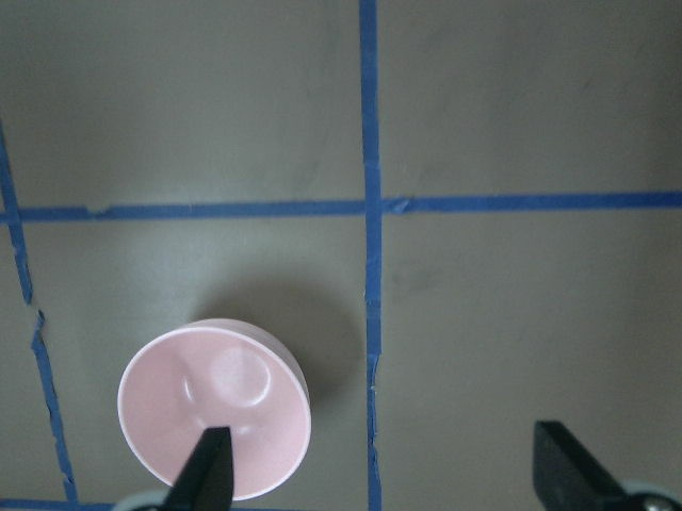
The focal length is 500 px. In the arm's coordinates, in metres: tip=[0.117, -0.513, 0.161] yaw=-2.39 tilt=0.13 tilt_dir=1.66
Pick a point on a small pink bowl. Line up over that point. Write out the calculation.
Small pink bowl: pixel (211, 372)
Spot straight below the gripper: (384, 291)
Gap right in the image ≈ -0.120 m
Gap up in the image ≈ -0.057 m
Image right, in the arm's axes = (cos(yaw), sin(yaw)) = (cos(-2.39), sin(-2.39)) = (-0.731, -0.683)
Image up, in the arm's axes = (-sin(yaw), cos(yaw)) = (0.683, -0.731)
Move = gap right × image right + gap up × image up = -0.120 × (-0.731, -0.683) + (-0.057) × (0.683, -0.731) = (0.049, 0.124) m
Goal = tip + move = (0.117, -0.513) + (0.049, 0.124) = (0.166, -0.389) m
Length of the move = √(0.049² + 0.124²) = 0.133 m
Lined up to begin with (within 0.02 m)? 0.133 ≥ 0.02, so no
